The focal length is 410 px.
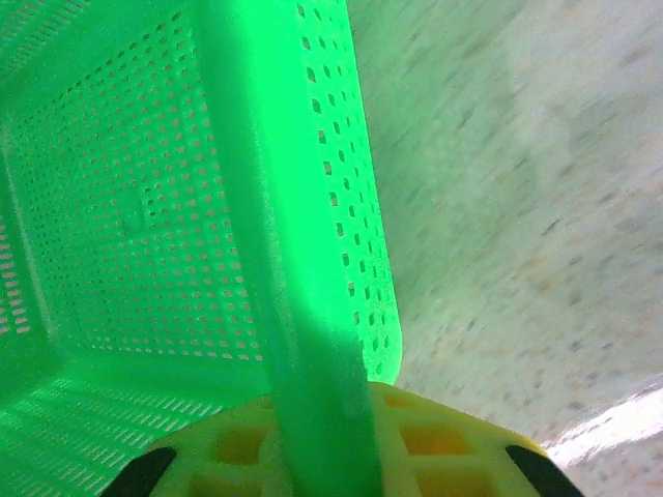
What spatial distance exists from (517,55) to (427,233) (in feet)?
0.212

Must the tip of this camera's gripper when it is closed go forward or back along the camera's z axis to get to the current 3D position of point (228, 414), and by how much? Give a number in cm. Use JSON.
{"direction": "back", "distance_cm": 1.8}

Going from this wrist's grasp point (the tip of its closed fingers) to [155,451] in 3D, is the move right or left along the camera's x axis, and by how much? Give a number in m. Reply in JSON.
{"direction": "left", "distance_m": 0.029}

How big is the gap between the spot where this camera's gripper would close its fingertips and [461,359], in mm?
82

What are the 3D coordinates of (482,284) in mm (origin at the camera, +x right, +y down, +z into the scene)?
(54, 11, 147)

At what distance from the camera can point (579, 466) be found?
14.4cm

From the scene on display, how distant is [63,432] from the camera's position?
195 mm

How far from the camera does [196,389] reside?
7.31 inches

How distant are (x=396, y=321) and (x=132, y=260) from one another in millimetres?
142

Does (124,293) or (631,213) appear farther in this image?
(124,293)

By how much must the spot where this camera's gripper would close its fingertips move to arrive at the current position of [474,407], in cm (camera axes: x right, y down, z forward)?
(5.5, 2.7, 6.7)

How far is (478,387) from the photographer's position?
0.516 ft

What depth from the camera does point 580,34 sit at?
114mm

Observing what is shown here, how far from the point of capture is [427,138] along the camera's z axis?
144 millimetres

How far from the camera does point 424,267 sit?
157mm

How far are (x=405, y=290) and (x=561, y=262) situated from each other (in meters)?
0.057

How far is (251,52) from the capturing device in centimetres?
5.3

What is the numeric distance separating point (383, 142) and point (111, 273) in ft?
0.546

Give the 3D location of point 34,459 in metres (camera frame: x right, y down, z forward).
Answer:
(-0.135, 0.094, 0.182)

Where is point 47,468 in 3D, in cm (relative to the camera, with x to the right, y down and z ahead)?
(-12.3, 9.3, 17.3)

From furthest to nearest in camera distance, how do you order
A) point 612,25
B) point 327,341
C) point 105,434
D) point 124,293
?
point 124,293, point 105,434, point 612,25, point 327,341

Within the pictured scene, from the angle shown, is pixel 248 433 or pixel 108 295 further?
pixel 108 295

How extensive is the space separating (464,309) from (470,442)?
0.092 m

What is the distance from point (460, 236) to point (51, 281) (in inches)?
9.85

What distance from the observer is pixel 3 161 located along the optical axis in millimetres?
251

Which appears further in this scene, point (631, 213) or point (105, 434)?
point (105, 434)

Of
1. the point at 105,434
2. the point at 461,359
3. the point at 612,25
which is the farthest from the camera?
the point at 105,434
